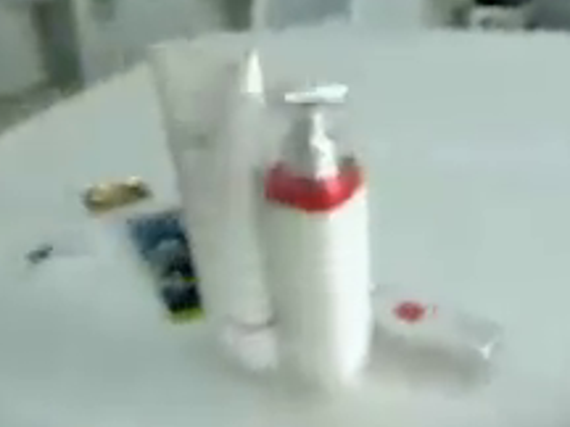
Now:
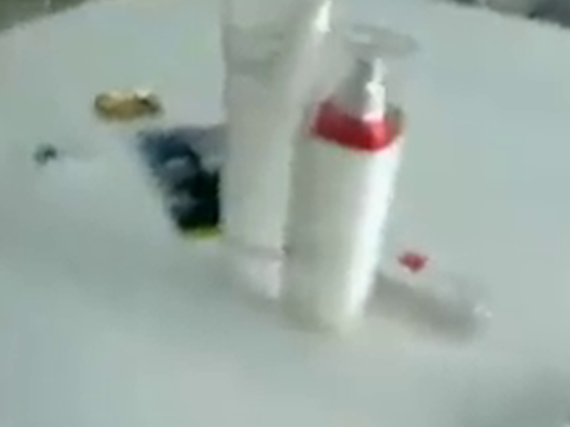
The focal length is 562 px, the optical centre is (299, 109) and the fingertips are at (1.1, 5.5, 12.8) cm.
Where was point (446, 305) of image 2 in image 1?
[452, 351]
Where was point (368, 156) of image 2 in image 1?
[327, 214]
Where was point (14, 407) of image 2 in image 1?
out of view
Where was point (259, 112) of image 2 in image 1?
[214, 184]
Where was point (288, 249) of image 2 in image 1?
[273, 319]
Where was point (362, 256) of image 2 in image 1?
[348, 316]
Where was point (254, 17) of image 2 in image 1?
[195, 90]
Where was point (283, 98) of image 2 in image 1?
[231, 168]
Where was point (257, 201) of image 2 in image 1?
[231, 275]
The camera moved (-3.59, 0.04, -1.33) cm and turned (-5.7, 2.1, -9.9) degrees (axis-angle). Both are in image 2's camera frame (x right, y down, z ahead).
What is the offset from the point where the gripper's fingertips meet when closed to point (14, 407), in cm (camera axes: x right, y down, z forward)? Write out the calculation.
In image 1: out of view, so can't triangulate
Depth ≈ 22.2 cm
Right of the camera ≈ -14.0 cm
Down from the camera ≈ 14.7 cm
From the fingertips = (right, down, depth) − fingertips = (-14.0, 14.7, 22.2) − (1.1, 5.5, 12.8) = (-15.1, 9.2, 9.4) cm
Between the fingers? no
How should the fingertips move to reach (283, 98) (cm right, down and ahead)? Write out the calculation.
In image 1: (231, 168)
Lens distortion: small
With the camera's turn undone = (231, 168) rotated by (5.7, -2.1, 9.9) degrees = (206, 98)
Disparity in x = 206 − 283 = -77 px
Pixels from centre = 206 − 299 = -93 px
Depth = (focal length × move right − pixels from centre × move ahead) ÷ disparity = (562 × (-3.59) − (-93) × (-1.33)) ÷ (-77) = (-2017.58 − 123.69) ÷ (-77) = -2141.27 ÷ (-77) = 27.8 cm
Right of the camera = (x − centre x) × depth ÷ focal length = (283 − 299) × 27.8 ÷ 562 = -0.8 cm
Down from the camera = (y − centre y) × depth ÷ focal length = (98 − 109) × 27.8 ÷ 562 = -0.5 cm
From the fingertips = (right, down, depth) − fingertips = (-0.8, -0.5, 27.8) − (1.1, 5.5, 12.8) = (-1.9, -6.0, 15.0) cm
Between the fingers? no
